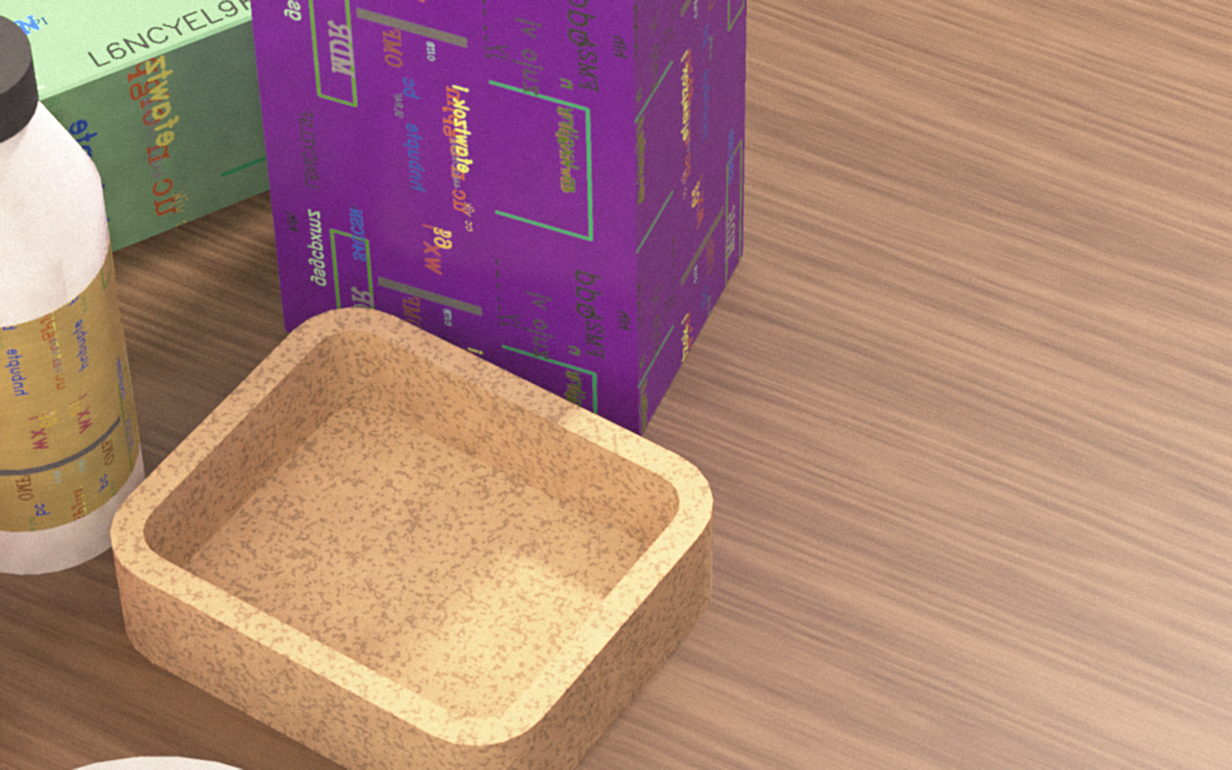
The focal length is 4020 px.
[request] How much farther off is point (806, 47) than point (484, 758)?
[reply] 18.7 centimeters.
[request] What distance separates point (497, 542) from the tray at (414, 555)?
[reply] 1.9 centimeters.
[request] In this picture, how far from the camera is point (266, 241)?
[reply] 99.8 centimeters.
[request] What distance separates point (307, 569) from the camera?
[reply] 92.1 centimeters.
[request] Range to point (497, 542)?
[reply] 92.6 centimeters.
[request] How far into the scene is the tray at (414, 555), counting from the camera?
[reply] 92.3 centimeters.
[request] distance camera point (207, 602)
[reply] 88.0 centimeters.
